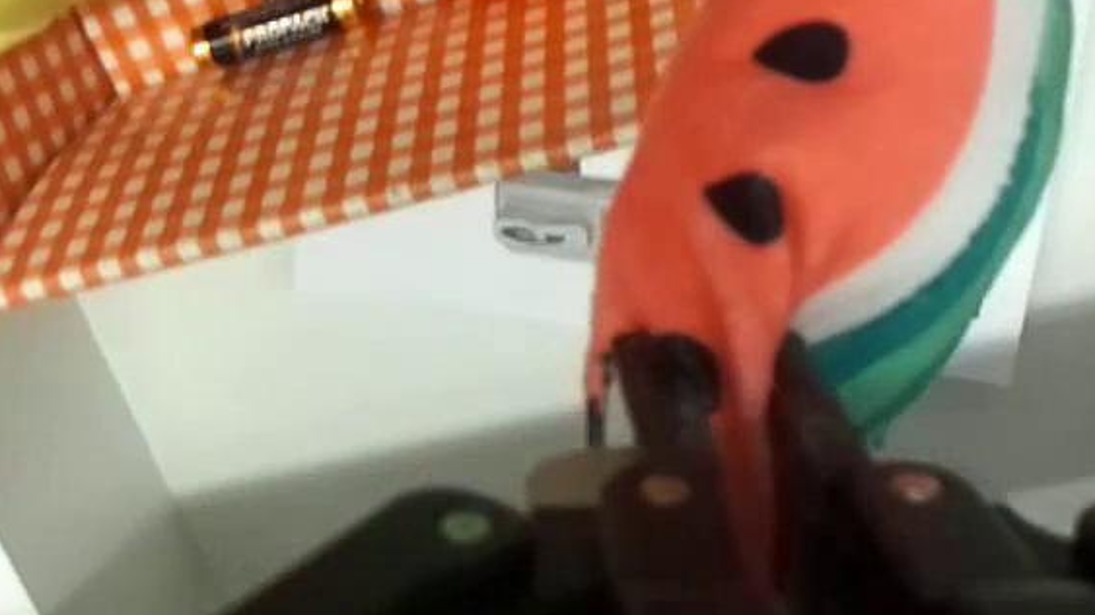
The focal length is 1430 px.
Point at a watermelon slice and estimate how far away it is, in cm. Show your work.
Pixel: (850, 133)
Endpoints: (671, 65), (1038, 204)
Apparent size = sqrt((1038 - 671)^2 + (204 - 65)^2) = 392 px
Real size: about 4.6 cm
Distance = focal length * real size / apparent size = 1430 * 4.6 / 392 = 16.8 cm
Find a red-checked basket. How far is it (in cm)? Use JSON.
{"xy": [98, 162], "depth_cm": 38.9}
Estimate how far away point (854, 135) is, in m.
0.159
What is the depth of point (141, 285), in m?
0.464
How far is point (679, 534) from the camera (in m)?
0.121
